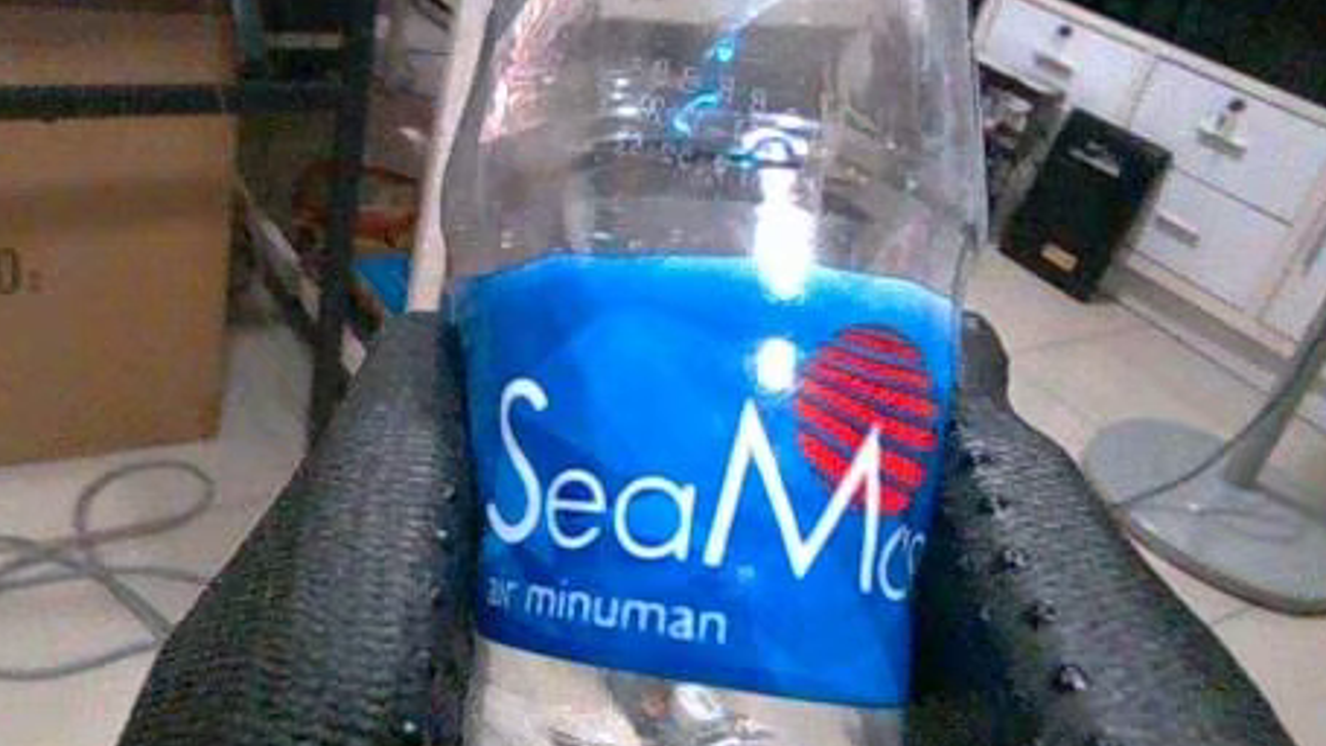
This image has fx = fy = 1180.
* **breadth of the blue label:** 2.9 centimetres
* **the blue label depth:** 6.7 centimetres
